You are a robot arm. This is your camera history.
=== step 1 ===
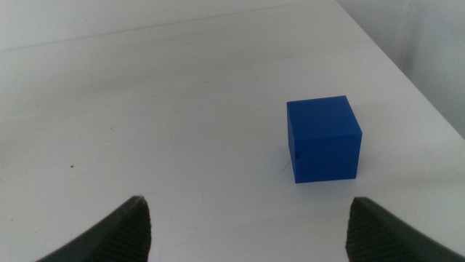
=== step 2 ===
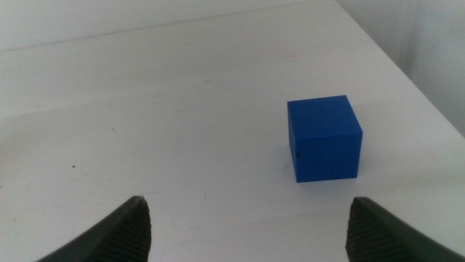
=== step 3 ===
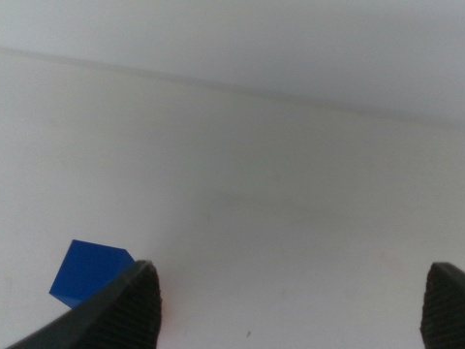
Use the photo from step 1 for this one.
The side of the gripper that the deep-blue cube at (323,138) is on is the right.
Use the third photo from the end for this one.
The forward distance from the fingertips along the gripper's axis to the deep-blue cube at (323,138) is 5.1 inches.
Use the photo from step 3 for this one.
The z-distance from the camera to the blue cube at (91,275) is 14.5 inches.
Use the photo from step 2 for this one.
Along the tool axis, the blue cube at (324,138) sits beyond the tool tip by 5.2 inches.
